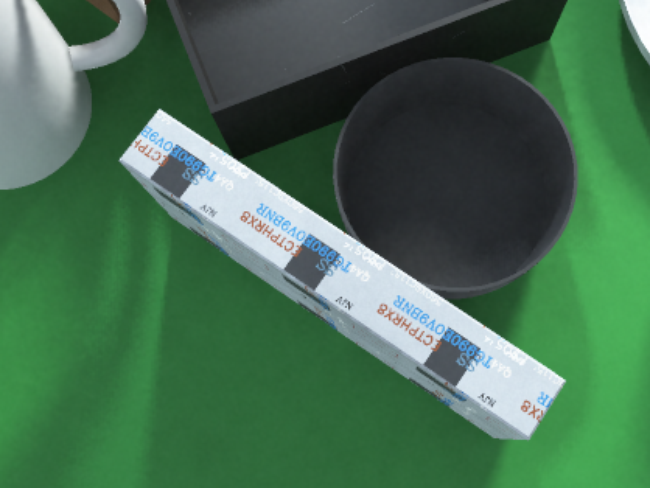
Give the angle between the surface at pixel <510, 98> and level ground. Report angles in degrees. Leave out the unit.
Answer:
86
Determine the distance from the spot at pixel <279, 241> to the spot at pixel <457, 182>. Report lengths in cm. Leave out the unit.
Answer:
10.7
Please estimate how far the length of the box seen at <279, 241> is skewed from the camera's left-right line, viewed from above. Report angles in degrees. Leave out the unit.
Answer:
35
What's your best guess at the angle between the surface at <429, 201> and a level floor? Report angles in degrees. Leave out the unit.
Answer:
0
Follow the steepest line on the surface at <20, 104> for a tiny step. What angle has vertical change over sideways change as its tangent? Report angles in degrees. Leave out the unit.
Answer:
89
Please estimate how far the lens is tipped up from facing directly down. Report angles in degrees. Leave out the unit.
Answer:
14
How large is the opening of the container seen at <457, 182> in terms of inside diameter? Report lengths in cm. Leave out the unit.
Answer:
9.0
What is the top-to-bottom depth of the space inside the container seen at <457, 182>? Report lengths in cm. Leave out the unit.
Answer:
3.6
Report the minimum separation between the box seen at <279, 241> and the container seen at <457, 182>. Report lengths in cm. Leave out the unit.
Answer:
0.4
